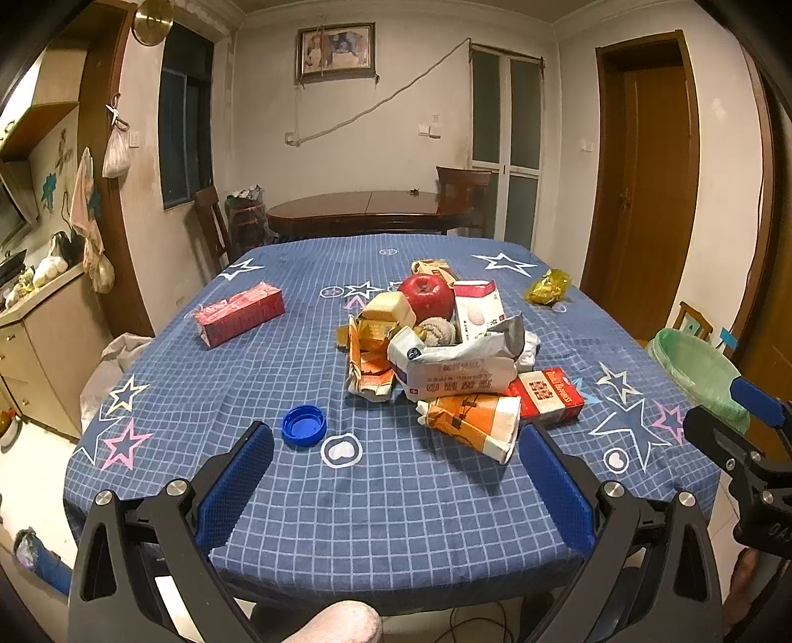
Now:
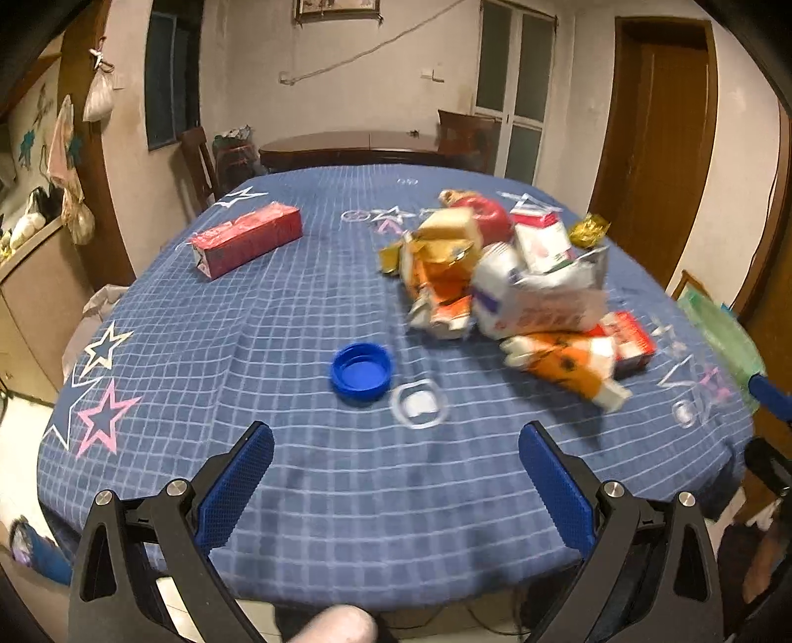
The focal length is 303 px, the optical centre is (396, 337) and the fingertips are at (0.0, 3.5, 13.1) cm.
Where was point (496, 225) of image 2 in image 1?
[436, 300]
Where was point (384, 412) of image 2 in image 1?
[315, 455]
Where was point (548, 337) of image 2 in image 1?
[456, 399]
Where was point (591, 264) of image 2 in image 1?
[502, 332]
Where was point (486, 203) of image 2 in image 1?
[432, 278]
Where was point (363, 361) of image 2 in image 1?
[307, 418]
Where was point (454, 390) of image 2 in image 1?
[372, 442]
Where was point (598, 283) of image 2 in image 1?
[513, 347]
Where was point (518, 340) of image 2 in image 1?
[420, 404]
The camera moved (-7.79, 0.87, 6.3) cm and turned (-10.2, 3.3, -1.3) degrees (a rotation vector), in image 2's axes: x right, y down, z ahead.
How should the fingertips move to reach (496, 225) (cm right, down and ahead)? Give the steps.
In image 1: (436, 300)
Lens distortion: too large to triangulate
Depth by eye ≈ 28.6 cm
Right of the camera ≈ 10.4 cm
Down from the camera ≈ -11.6 cm
Offset = (right, down, depth) − fingertips = (10.4, -11.6, 28.6) − (0.0, 3.5, 13.1) = (10.4, -15.1, 15.5) cm
Would closing now pinch that exact spot? no
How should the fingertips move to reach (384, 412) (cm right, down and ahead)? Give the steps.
In image 1: (315, 455)
Lens distortion: too large to triangulate
Depth by eye ≈ 18.9 cm
Right of the camera = (x − centre x) × depth / focal length = (384 − 396) × 18.9 / 303 = -0.7 cm
Down from the camera = (y − centre y) × depth / focal length = (412 − 337) × 18.9 / 303 = 4.7 cm
Offset = (right, down, depth) − fingertips = (-0.7, 4.7, 18.9) − (0.0, 3.5, 13.1) = (-0.7, 1.2, 5.8) cm
Would closing now pinch that exact spot? no
